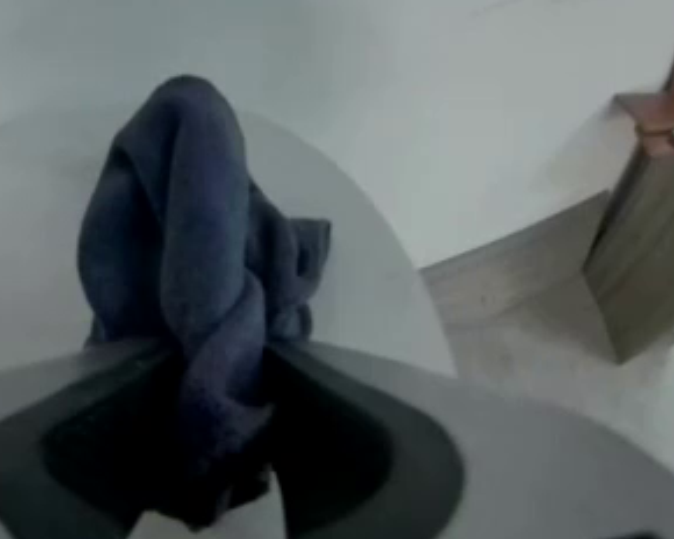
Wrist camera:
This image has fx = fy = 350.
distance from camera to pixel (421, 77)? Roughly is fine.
44 cm
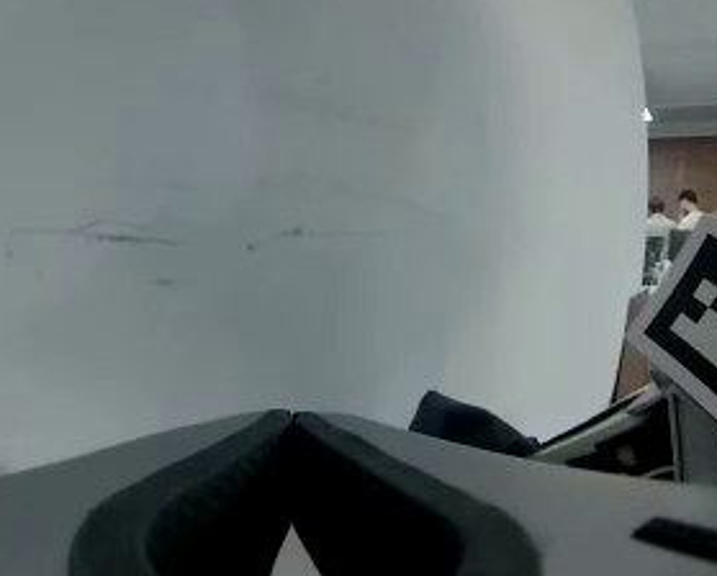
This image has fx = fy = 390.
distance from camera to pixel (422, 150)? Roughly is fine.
32 cm
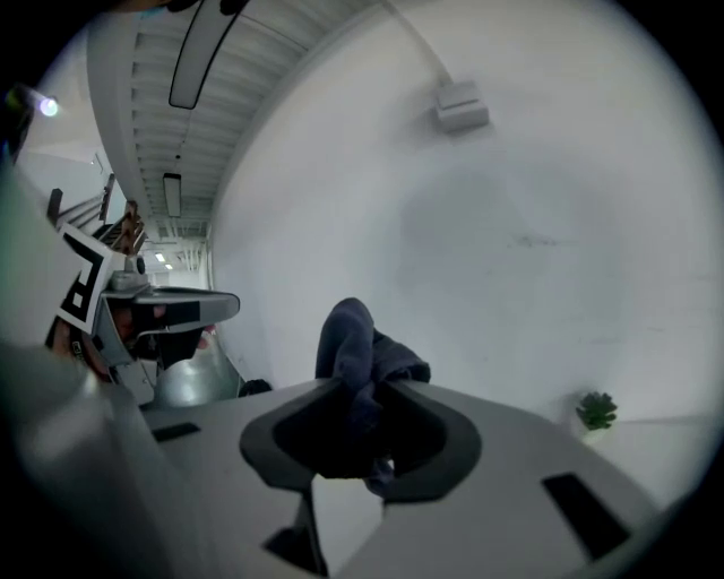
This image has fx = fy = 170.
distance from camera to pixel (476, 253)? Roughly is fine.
24 cm
